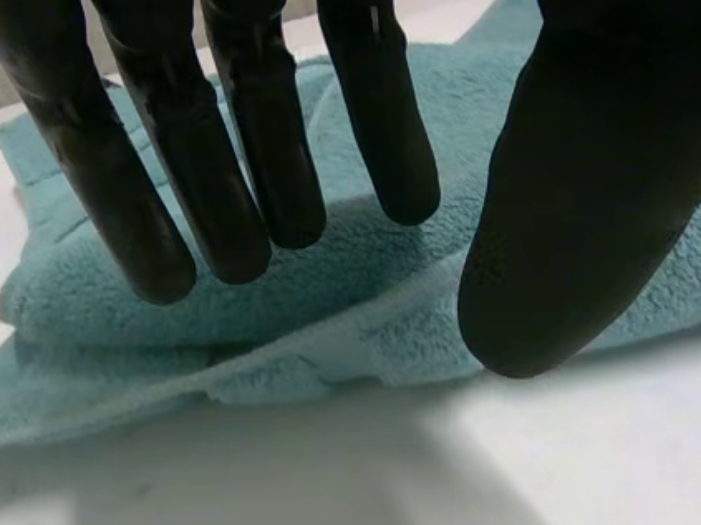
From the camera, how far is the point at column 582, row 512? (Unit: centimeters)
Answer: 19.2 cm
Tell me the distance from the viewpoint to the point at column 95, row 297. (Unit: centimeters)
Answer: 23.0 cm
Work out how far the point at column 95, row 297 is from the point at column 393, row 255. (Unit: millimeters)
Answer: 107 mm
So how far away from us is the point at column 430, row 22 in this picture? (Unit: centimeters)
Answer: 63.3 cm
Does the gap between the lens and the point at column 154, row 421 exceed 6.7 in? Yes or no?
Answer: yes
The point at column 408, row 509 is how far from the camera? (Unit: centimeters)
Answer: 20.3 cm
